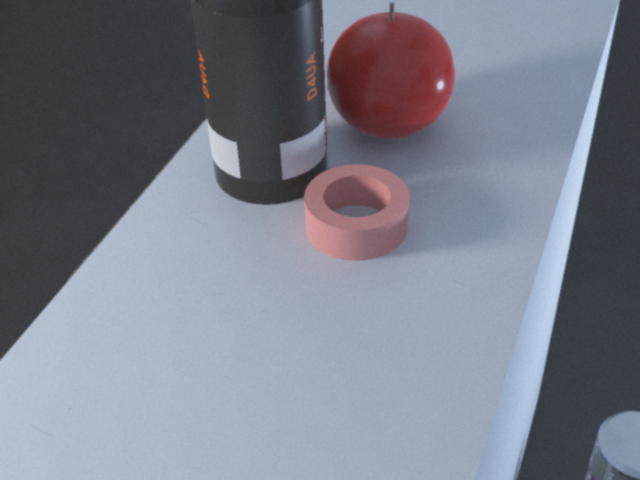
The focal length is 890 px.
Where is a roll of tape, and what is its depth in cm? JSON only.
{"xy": [356, 231], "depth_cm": 40.5}
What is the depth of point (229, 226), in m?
0.438
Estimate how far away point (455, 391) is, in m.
0.357
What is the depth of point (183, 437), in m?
0.344
